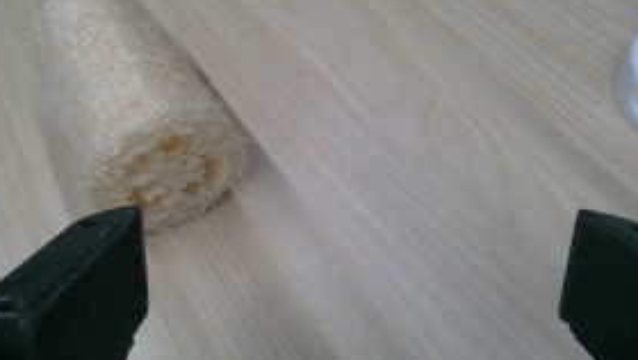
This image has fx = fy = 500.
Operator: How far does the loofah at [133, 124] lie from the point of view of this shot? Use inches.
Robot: 5.1 in
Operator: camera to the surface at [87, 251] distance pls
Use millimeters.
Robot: 71 mm
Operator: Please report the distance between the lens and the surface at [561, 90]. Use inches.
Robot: 7.9 in
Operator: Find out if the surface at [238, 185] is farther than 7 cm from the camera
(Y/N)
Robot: Y
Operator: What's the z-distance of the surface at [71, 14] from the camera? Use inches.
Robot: 6.3 in
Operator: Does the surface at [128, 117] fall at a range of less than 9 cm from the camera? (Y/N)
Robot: N
